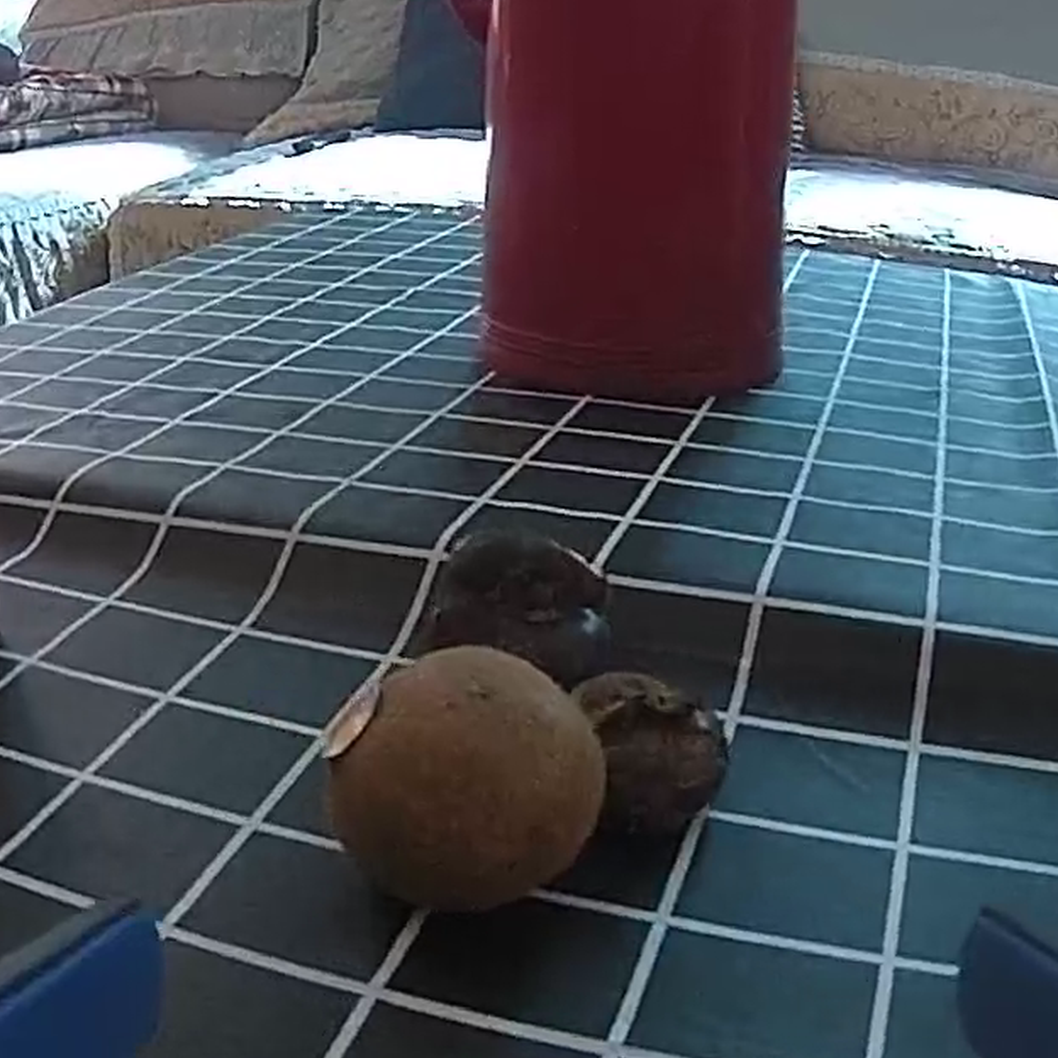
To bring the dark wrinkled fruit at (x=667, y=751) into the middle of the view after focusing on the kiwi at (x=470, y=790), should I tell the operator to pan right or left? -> right
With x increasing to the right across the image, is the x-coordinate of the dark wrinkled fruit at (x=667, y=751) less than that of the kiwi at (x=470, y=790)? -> no
